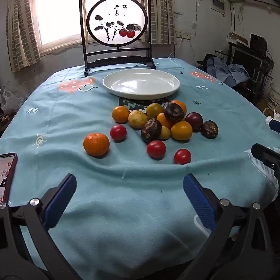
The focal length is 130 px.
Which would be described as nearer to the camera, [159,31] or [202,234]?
[202,234]

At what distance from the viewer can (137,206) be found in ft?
0.488

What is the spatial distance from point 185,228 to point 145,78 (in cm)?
49.6

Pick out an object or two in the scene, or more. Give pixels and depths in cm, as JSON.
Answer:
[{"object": "empty white plate", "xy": [141, 83], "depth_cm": 44.2}, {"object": "framed round painting", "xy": [117, 24], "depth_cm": 45.6}]

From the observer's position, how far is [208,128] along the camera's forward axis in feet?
0.837

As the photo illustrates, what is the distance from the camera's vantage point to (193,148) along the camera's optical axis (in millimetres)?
238

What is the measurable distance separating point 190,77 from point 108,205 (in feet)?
1.880

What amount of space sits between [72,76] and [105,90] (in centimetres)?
33.2

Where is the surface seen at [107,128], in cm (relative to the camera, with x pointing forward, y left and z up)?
(27.5, 6.8, 2.5)

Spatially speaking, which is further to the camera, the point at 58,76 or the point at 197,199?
the point at 58,76

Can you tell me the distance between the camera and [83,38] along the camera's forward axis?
0.456 metres

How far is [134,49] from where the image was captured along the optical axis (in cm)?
57.5

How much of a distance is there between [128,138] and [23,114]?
1.207 feet

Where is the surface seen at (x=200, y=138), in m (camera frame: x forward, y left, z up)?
(0.257, -0.128, 0.003)

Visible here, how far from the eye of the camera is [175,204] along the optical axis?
0.152 meters

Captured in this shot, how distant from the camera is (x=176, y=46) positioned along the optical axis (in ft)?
3.681

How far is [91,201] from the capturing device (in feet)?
0.482
